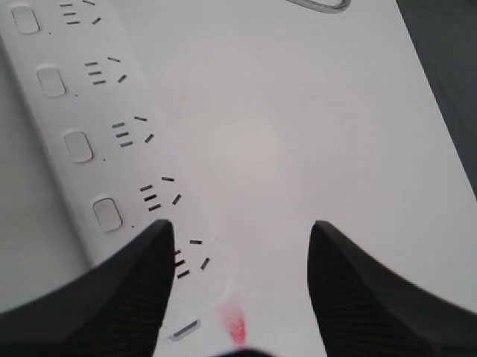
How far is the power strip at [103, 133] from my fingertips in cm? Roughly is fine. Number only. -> 14
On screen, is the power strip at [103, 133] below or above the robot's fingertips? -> above
